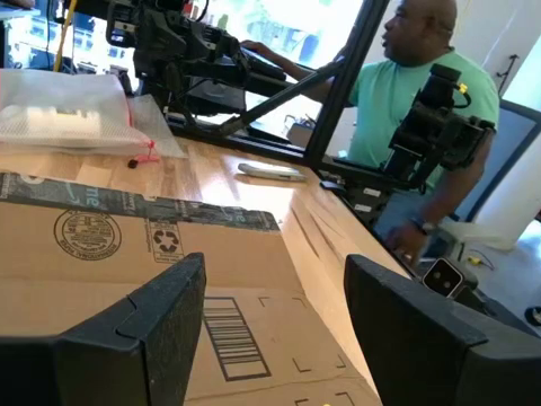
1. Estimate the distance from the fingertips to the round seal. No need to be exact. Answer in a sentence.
The separation between the fingertips and the round seal measures 22 cm.
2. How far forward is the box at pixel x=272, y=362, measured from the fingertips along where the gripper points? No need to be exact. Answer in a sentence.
The approach-axis offset between the TCP and the box at pixel x=272, y=362 is 11 cm.
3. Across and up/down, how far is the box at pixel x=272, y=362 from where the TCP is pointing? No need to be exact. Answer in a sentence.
Getting the TCP in line with the box at pixel x=272, y=362 takes 2 cm right and 14 cm down.
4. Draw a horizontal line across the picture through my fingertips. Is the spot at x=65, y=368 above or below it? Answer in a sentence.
The spot at x=65, y=368 appears below the fingertips in the picture.
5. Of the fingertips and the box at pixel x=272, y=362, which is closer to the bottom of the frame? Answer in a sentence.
The box at pixel x=272, y=362 is closer to the bottom edge than the fingertips.
